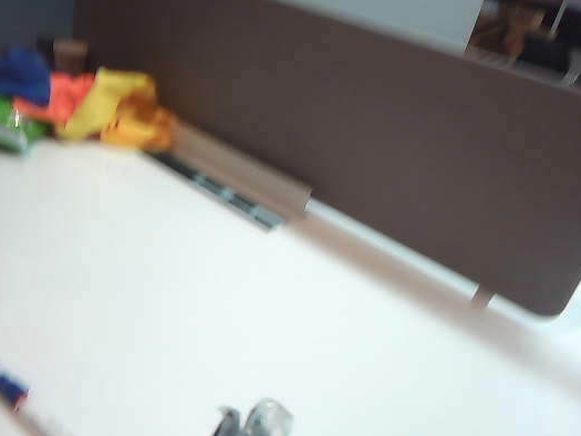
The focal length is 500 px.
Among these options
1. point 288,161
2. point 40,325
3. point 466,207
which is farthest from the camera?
point 288,161

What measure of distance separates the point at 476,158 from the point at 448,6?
6.897 feet

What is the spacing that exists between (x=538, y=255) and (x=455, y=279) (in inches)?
5.94

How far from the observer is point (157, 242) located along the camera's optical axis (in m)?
0.714

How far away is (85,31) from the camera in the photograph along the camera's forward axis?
3.829 ft

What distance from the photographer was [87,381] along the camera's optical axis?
1.553ft

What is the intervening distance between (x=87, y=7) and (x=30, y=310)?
848mm

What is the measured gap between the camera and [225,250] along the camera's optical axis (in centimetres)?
73.3

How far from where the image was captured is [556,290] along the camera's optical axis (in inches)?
27.29

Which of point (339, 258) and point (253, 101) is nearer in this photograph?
point (339, 258)

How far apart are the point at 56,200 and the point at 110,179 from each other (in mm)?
117

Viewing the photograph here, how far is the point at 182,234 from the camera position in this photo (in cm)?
74.8

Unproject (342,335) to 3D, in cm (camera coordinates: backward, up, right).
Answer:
(-62.0, -14.5, 6.4)

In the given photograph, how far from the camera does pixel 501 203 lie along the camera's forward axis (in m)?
0.702

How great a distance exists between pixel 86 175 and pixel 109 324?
1.255 feet

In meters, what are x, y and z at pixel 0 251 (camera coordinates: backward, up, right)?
(-0.617, -0.041, -0.353)

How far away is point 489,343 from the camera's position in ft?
2.218

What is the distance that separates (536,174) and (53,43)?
1061 mm

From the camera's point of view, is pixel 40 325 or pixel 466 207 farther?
pixel 466 207

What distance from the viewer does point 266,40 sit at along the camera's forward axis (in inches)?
34.12

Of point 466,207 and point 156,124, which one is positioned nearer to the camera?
point 466,207

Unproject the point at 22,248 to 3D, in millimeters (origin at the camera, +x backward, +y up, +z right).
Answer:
(-631, -38, -334)

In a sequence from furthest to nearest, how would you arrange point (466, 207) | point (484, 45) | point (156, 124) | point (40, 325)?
point (484, 45) → point (156, 124) → point (466, 207) → point (40, 325)
